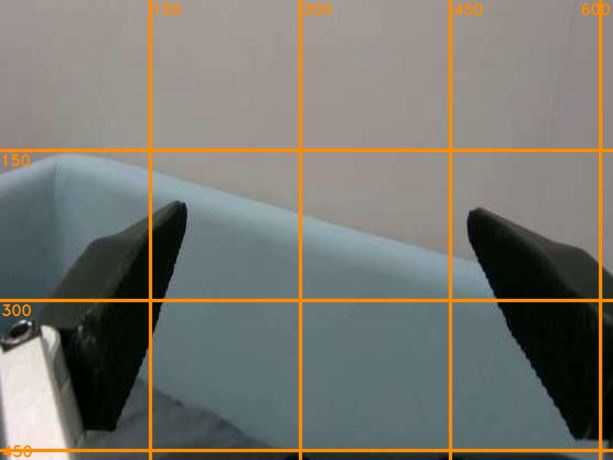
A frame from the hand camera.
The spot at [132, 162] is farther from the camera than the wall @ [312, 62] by 19cm.
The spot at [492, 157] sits 73cm from the camera.
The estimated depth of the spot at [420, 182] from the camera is 78cm.
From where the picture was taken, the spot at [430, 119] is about 76cm away.
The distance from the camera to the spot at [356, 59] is 79cm.
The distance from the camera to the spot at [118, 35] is 98cm.
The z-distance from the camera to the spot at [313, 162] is 84cm.
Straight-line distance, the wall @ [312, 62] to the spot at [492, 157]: 42cm.
